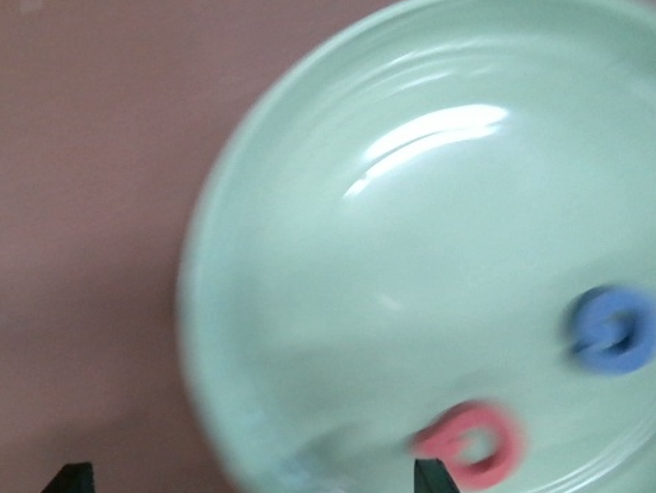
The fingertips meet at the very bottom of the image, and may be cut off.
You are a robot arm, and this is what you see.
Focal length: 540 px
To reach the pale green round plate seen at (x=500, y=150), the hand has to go right.
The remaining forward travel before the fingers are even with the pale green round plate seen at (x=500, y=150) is 30 millimetres.
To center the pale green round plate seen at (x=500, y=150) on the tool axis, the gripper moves 83 millimetres to the right and 98 millimetres up.
